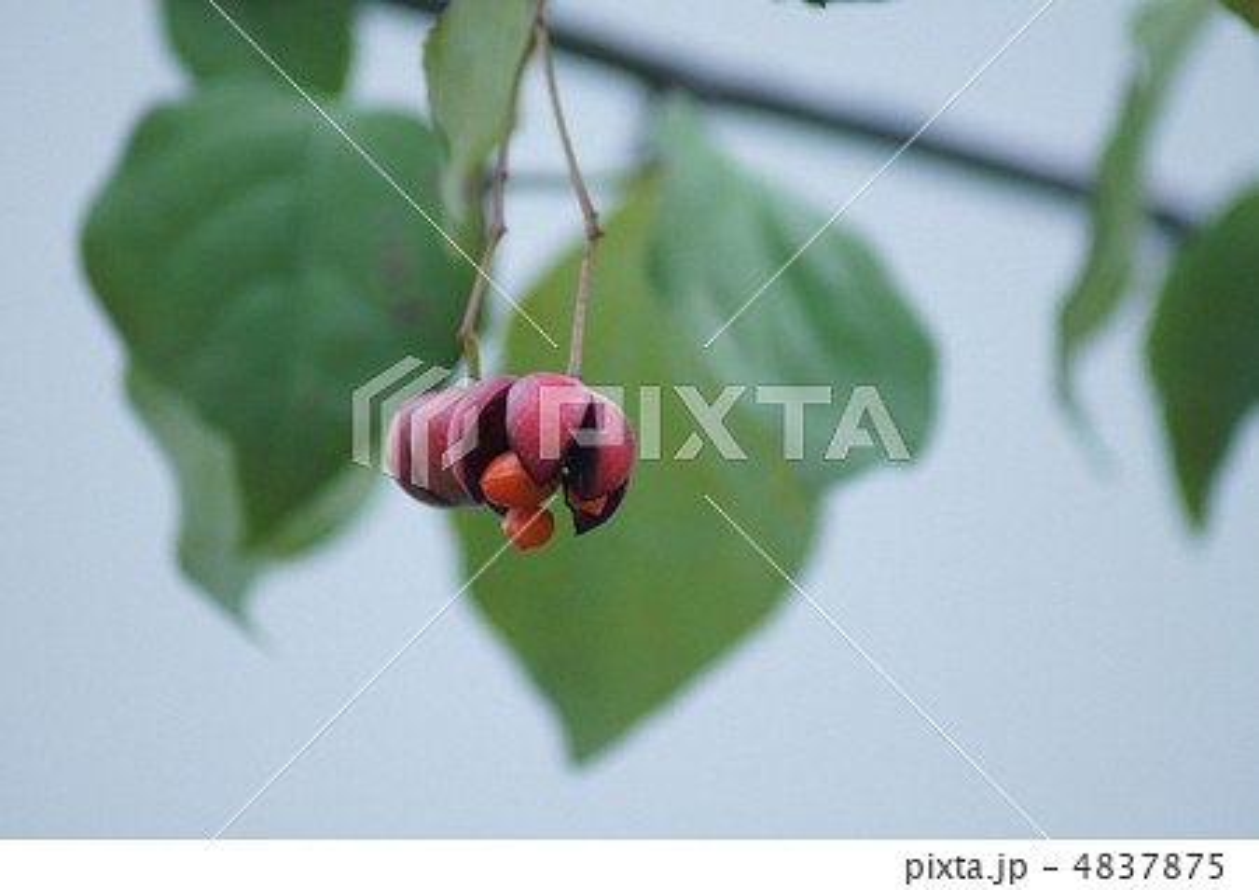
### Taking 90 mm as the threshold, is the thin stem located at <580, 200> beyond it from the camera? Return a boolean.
True

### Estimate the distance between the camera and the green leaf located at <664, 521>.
239 mm.

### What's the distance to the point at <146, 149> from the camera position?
212 mm.

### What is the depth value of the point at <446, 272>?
205 mm.

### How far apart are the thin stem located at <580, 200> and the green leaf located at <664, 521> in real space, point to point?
56 mm.

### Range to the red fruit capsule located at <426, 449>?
178 mm.

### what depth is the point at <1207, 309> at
240 mm.

